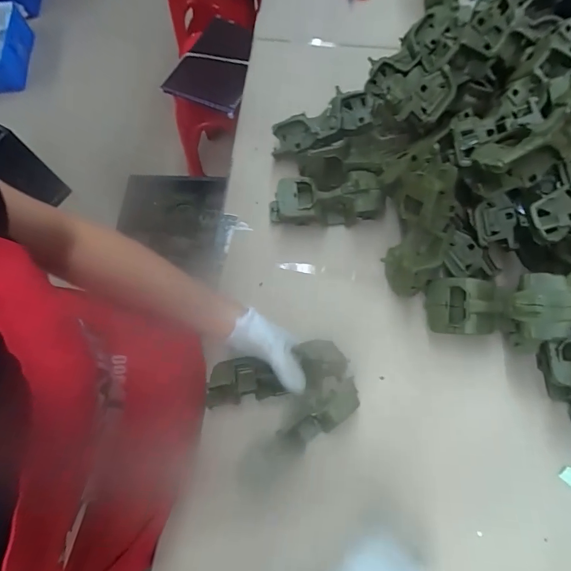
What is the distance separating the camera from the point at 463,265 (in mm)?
524

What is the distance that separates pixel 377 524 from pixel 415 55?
0.775 meters

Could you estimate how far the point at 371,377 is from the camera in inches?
23.02

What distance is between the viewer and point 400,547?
1.622 feet

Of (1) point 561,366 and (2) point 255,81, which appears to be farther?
(2) point 255,81

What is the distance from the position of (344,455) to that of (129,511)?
29.8cm

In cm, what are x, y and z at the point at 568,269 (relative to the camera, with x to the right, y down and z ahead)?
(37.4, -2.1, 45.0)

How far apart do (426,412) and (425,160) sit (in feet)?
1.268

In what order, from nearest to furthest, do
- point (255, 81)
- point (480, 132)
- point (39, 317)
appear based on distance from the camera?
point (39, 317)
point (480, 132)
point (255, 81)

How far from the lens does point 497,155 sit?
1.344 ft

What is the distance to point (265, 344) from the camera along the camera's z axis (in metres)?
0.454

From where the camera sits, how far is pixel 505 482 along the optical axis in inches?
19.25

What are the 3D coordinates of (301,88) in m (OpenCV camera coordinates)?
(0.048, -0.549, 0.999)

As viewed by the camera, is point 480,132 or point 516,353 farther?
point 516,353

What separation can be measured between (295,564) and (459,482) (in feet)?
0.838

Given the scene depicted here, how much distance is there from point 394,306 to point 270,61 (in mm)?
786

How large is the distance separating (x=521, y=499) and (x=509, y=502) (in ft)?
0.051

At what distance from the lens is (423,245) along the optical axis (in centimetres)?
50.3

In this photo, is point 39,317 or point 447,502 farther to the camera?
point 447,502

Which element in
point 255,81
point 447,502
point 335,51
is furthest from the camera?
point 255,81

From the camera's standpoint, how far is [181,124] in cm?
123.3

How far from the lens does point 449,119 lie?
53.3 centimetres

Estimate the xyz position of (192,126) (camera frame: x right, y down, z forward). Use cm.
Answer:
(-29.8, -52.3, 121.0)
